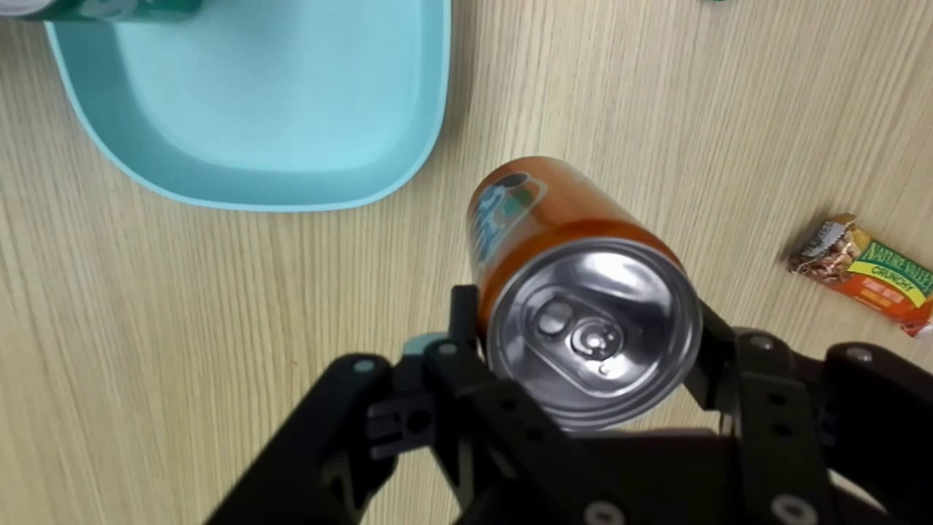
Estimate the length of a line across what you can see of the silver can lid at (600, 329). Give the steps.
Real size ≈ 5.1 cm
Edge pixels: (523, 267), (673, 389)
Apparent size = √((673 - 523)² + (389 - 267)²) = 193 px
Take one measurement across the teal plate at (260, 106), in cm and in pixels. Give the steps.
Real size ≈ 17.9 cm
Edge pixels: (73, 105), (444, 105)
Apparent size = 444 - 73 = 371 px
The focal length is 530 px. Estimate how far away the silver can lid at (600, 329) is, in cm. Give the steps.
Distance from the camera = focal length · real size / apparent size = 530 · 5.1 / 193 = 14.0 cm
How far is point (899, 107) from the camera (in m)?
0.324
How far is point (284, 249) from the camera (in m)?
0.333
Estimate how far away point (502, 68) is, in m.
0.300
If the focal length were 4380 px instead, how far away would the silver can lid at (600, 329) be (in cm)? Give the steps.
Distance from the camera = focal length · real size / apparent size = 4380 · 5.1 / 193 = 115.7 cm
